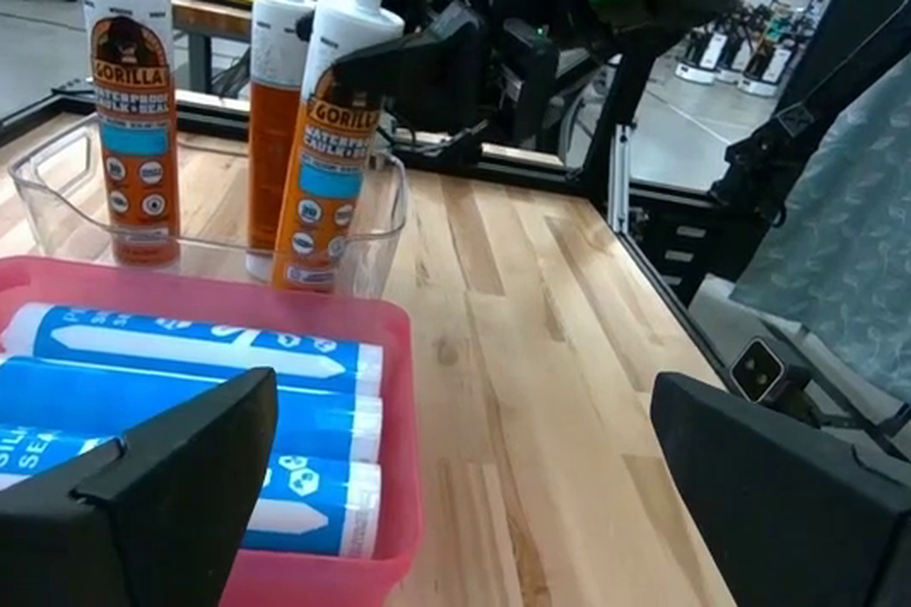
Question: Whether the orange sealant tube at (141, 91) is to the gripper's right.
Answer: no

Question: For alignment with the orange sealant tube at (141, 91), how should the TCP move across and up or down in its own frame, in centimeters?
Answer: The gripper should go 19.8cm left and 6.3cm up.

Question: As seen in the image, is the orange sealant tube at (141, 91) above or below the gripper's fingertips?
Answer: In the image, the orange sealant tube at (141, 91) is above the gripper's fingertips.

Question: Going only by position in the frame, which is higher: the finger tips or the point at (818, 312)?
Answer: In the frame, the point at (818, 312) appears higher than the finger tips.

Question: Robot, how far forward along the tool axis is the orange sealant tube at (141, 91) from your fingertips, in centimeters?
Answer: Still 28.6cm.

